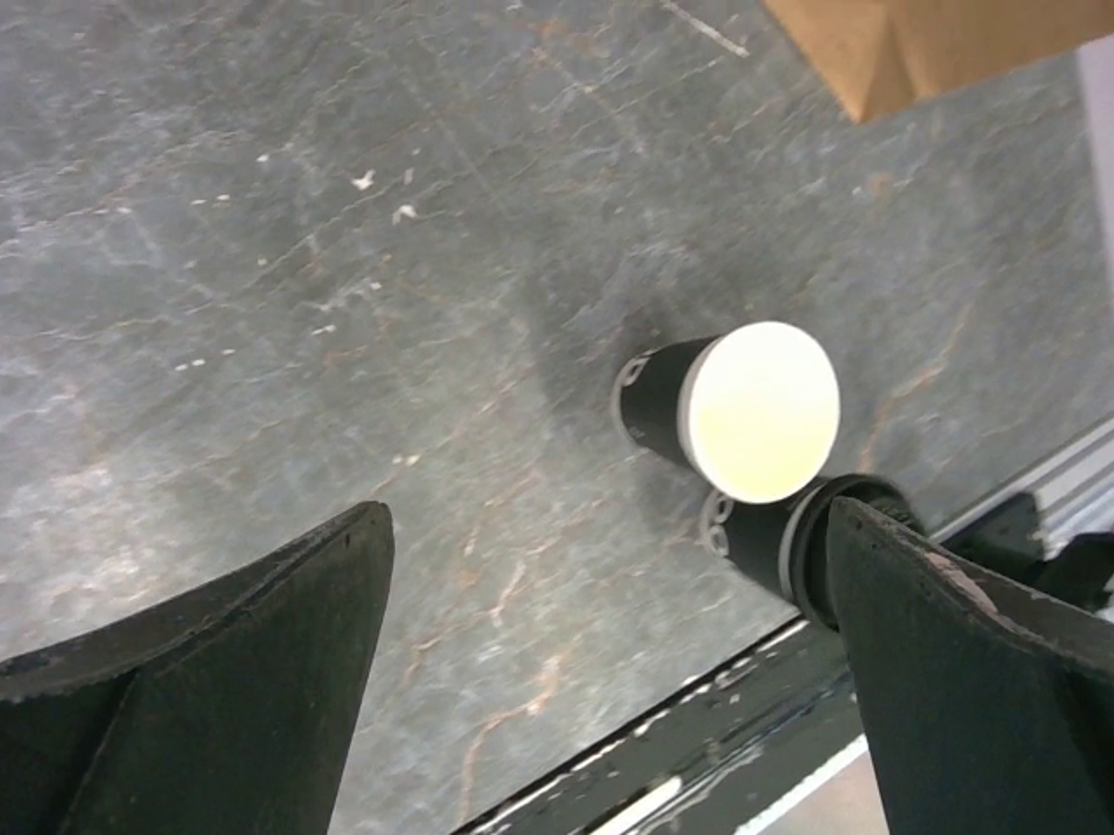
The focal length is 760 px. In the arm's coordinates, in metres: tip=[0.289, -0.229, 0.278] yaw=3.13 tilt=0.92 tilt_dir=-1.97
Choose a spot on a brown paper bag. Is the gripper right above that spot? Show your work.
Brown paper bag: at (899, 51)
Where the gripper would land: (379, 433)
Error right in the image ~ 0.305 m
Error up in the image ~ 0.230 m
Image right, in the arm's axes = (cos(yaw), sin(yaw)) = (cos(3.13), sin(3.13)) = (-1.000, 0.012)
Image up, in the arm's axes = (-sin(yaw), cos(yaw)) = (-0.012, -1.000)
Move = error right * image right + error up * image up = 0.305 * (-1.000, 0.012) + 0.230 * (-0.012, -1.000) = (-0.308, -0.226) m
New position = tip + move = (0.289, -0.229) + (-0.308, -0.226) = (-0.019, -0.455) m
Length of the move = sqrt((-0.308)**2 + (-0.226)**2) = 0.382 m
Lined up (within 0.02 m)? 0.382 >= 0.02, so no
